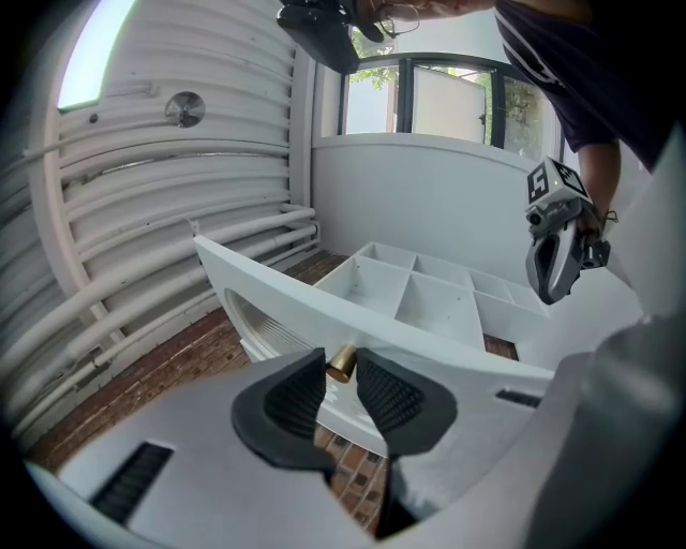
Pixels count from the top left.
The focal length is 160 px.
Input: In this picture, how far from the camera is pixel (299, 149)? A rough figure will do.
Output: 127 cm
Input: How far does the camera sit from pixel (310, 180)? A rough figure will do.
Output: 151 cm
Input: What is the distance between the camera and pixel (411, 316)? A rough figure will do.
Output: 84 cm
